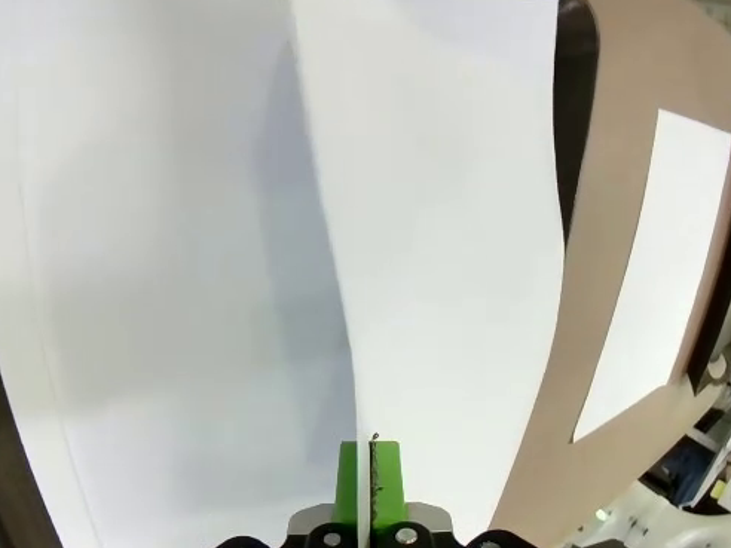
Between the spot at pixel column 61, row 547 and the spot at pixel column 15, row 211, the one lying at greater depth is the spot at pixel column 61, row 547.
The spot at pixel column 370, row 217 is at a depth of 0.207 m.
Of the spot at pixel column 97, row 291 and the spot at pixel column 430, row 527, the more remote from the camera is the spot at pixel column 97, row 291.
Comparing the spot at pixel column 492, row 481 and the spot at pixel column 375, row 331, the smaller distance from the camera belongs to the spot at pixel column 375, row 331.
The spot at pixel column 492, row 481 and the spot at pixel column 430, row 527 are 0.296 m apart.
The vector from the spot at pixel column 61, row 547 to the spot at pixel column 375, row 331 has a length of 0.166 m.
